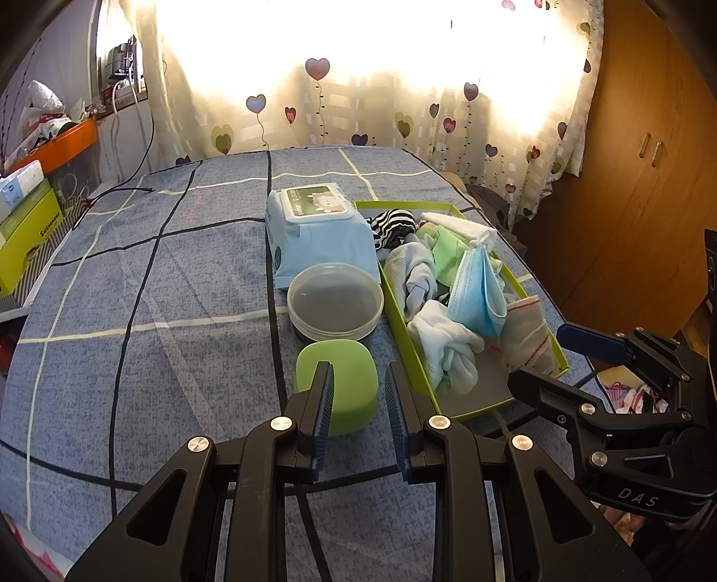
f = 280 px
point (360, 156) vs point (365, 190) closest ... point (365, 190)
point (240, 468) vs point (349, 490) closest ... point (240, 468)
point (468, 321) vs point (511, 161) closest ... point (468, 321)
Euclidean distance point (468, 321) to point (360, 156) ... 495 millimeters
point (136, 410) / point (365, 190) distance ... 436 millimeters
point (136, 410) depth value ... 165 millimeters
